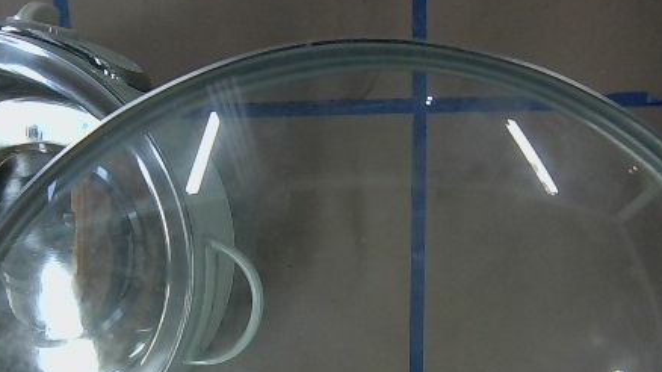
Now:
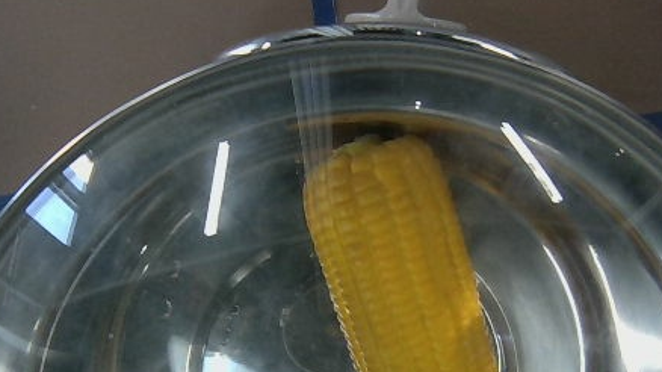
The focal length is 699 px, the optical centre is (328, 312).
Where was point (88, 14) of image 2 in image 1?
out of view
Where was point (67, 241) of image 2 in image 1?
out of view
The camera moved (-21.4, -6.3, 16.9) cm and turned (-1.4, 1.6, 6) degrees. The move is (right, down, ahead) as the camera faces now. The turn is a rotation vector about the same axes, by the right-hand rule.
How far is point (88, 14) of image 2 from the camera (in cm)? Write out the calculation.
Match in image 1: out of view, so can't triangulate
Depth by eye ≈ 29.4 cm
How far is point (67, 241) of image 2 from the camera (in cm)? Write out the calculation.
Match in image 1: out of view, so can't triangulate
Depth by eye ≈ 20.6 cm
